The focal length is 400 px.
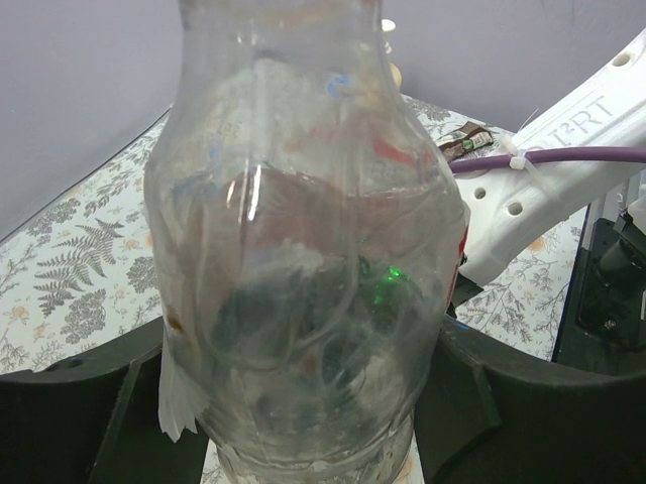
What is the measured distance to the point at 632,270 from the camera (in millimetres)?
489

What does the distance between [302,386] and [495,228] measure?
0.183 metres

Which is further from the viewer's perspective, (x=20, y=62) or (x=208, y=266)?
(x=20, y=62)

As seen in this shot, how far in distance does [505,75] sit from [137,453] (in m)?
0.791

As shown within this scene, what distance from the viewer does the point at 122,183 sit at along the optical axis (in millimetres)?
621

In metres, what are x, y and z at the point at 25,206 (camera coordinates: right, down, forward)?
(-0.430, -0.059, 0.582)

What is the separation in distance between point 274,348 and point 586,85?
23.5 cm

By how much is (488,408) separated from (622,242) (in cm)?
54.4

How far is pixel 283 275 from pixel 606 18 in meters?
0.734

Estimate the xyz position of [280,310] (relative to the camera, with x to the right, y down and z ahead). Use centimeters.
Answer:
(-0.7, 1.3, 7.8)

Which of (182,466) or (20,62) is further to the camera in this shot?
(20,62)

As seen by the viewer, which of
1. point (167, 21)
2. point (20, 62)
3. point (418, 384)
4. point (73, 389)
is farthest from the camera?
point (167, 21)

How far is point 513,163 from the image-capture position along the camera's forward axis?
0.222 metres

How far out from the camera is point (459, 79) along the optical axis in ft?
2.405

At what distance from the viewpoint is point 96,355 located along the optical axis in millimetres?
79

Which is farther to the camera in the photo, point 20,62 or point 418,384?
point 20,62

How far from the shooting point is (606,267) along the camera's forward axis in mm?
517

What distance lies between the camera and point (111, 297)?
0.504 m

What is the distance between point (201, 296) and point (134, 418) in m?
0.026

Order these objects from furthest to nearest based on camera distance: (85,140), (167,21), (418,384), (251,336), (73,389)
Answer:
(167,21) → (85,140) → (418,384) → (251,336) → (73,389)

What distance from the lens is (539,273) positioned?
538 millimetres

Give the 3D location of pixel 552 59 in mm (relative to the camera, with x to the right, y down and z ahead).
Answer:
(387, -302, 636)

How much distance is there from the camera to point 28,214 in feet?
1.929
